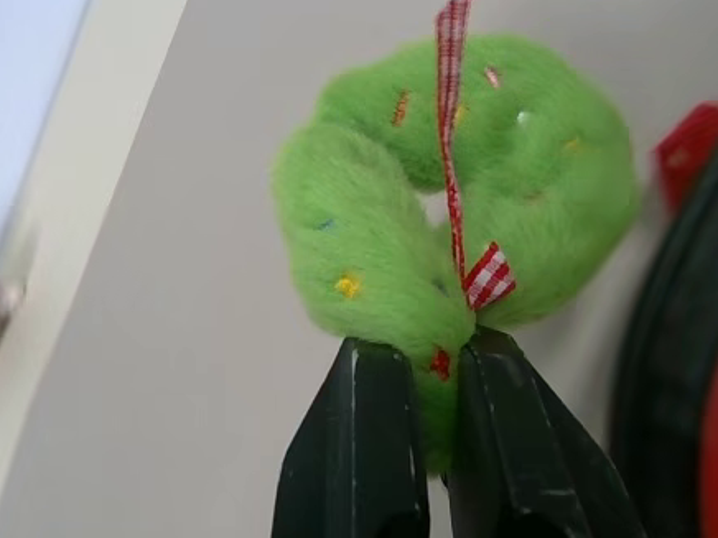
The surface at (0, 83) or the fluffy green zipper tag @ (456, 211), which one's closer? The fluffy green zipper tag @ (456, 211).
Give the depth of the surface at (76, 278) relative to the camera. 38.9 cm.
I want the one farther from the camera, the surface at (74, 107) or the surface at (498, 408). The surface at (74, 107).
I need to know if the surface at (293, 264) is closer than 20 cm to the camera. Yes.
